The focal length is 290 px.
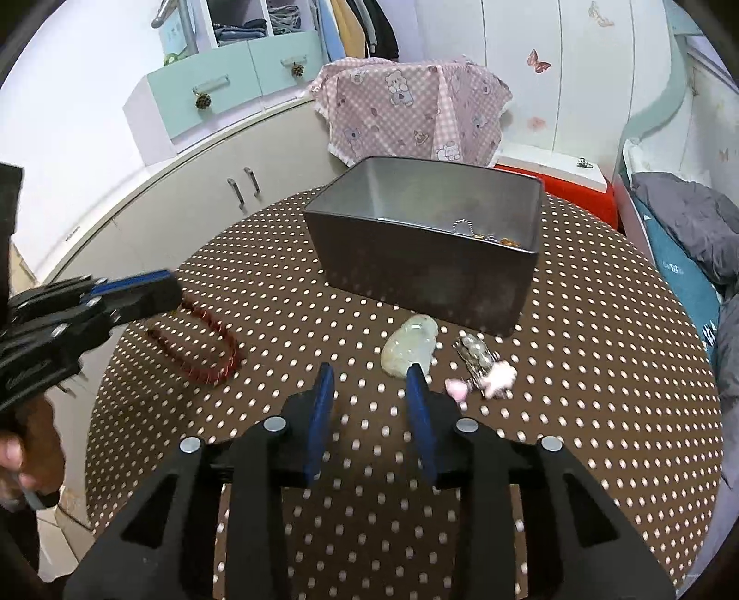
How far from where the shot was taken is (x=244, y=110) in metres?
0.732

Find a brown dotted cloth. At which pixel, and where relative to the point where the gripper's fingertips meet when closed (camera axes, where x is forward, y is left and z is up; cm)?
(577, 416), offset (-1.0, -11.7, -2.8)

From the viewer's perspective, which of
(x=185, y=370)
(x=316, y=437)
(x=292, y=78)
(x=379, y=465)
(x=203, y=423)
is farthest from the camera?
(x=292, y=78)

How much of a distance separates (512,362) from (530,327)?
30mm

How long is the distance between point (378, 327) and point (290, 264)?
0.358 ft

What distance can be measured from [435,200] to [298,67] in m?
1.026

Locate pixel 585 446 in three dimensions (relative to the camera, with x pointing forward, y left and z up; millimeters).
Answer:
(106, -119, -79)

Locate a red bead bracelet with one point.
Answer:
[233, 355]

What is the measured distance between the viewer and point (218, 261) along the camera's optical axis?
0.275 meters

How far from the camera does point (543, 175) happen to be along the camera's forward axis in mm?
1010

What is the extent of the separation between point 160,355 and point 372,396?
18.8 cm

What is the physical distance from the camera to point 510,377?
13.9 centimetres

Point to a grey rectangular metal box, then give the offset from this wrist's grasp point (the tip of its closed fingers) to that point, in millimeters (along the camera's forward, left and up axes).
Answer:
(429, 277), offset (31, -34, 50)

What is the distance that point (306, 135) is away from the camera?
0.884 metres

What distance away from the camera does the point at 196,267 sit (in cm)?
27.6

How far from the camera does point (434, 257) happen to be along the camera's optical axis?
0.147m

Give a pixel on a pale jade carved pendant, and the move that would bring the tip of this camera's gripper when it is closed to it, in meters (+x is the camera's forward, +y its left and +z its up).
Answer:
[408,346], offset (0.033, -0.022, 0.010)

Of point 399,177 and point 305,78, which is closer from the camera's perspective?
point 399,177

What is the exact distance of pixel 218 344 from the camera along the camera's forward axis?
0.648ft

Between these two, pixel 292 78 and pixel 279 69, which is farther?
pixel 292 78

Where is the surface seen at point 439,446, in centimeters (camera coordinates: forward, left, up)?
(7.0, -2.0, -4.0)
